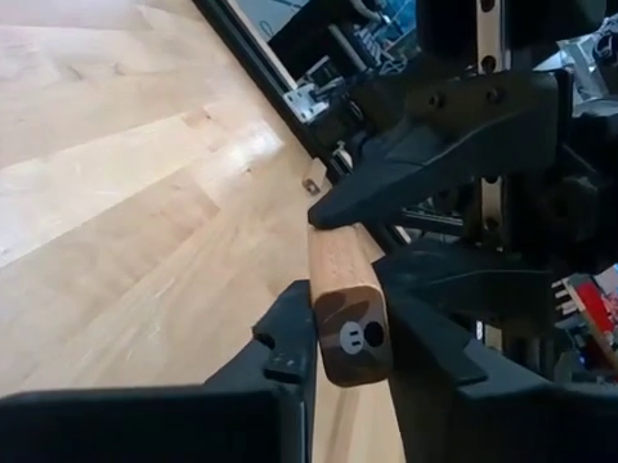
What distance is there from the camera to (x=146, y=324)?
0.830ft

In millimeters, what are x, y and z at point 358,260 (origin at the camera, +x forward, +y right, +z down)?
(101, 12, 7)

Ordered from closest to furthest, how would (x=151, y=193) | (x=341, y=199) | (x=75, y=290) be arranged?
(x=341, y=199), (x=75, y=290), (x=151, y=193)

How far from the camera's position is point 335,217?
12.1 centimetres

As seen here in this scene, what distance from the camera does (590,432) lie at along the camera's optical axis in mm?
36

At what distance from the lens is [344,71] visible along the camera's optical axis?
109.2cm

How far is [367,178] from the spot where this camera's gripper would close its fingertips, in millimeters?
45

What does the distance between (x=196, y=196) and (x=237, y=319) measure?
4.60 inches

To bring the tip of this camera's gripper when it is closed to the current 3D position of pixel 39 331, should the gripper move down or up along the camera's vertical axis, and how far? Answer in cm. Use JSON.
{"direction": "down", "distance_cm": 2.8}

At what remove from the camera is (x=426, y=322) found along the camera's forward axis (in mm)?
81

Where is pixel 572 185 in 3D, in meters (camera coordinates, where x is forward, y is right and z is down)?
(0.149, 0.095, -0.017)

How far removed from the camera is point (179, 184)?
1.164ft

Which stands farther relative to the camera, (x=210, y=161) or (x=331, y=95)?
(x=331, y=95)

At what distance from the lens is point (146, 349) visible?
0.244 meters

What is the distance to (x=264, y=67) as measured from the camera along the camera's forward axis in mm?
651

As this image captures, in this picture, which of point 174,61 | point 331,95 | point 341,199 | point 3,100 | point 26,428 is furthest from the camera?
point 331,95

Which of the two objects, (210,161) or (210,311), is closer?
(210,311)

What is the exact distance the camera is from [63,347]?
20.6 cm

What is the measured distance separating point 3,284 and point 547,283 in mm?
237

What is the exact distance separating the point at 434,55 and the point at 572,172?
7.1 centimetres

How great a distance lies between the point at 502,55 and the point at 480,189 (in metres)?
0.049

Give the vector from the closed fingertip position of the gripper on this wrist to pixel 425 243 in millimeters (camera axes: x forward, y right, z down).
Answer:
(65, 38, -15)

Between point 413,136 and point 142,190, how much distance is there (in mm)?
229

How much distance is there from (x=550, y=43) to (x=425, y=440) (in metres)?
0.149

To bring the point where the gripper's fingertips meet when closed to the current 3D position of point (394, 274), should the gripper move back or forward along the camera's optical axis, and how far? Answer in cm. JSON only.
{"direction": "forward", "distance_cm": 3.4}

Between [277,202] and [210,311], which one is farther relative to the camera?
[277,202]

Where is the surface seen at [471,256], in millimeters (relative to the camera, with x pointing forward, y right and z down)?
(159, 62, 10)
